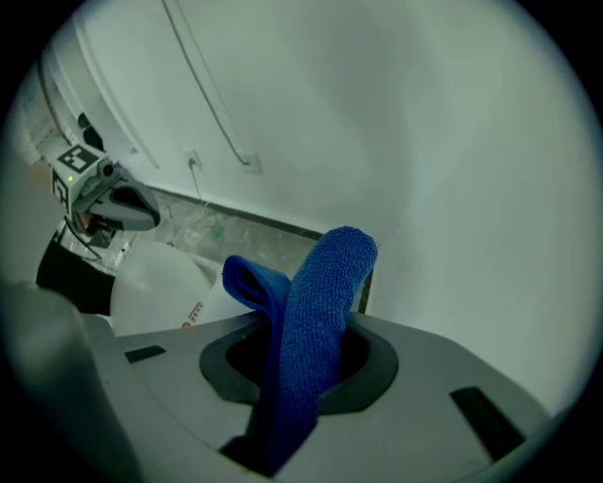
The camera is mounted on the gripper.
in the picture how much farther away pixel 300,166 is than pixel 392,134
(in centimeters)
17.3cm
From the camera, how far is pixel 420,137, in centimeters?
23.0cm
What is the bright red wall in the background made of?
The wall is whitish, not red; its material isn't clear.
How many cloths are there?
One
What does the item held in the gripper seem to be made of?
Soft, fuzzy fabric, like microfiber
Need the farther of pixel 333,125 and pixel 191,178 from the camera.
pixel 191,178
For this image, determine the depth of the blue cloth @ 316,311. (in centimeters)
6.3cm
